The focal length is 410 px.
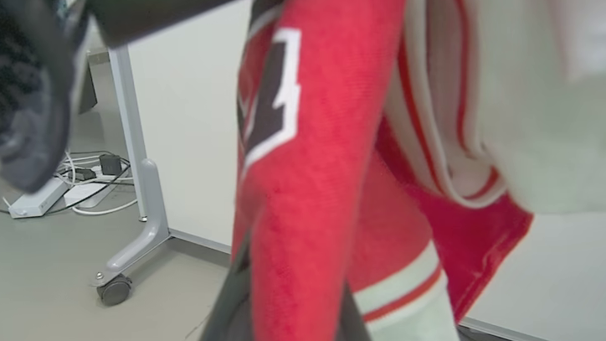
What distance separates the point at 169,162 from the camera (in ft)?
2.735

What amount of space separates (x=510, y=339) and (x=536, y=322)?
54mm

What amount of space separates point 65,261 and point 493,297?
90.5 centimetres

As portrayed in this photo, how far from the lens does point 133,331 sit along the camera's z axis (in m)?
0.740

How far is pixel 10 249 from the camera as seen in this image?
0.976 meters

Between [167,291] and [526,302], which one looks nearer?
[526,302]

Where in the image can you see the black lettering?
[271,100]

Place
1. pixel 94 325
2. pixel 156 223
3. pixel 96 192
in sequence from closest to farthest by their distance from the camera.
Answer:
1. pixel 94 325
2. pixel 156 223
3. pixel 96 192

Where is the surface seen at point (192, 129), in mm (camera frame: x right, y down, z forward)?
(-210, -77, 771)

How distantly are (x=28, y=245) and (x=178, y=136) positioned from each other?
55.0cm

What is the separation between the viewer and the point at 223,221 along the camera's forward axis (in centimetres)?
82.5

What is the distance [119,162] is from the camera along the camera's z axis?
130.2 cm

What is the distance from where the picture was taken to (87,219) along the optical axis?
3.624 ft

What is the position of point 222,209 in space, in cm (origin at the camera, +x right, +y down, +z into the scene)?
(-16.2, 7.9, 81.4)

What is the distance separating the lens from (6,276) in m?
0.882

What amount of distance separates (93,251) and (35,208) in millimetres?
288

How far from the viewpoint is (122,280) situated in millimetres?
797

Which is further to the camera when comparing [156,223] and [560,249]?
[156,223]
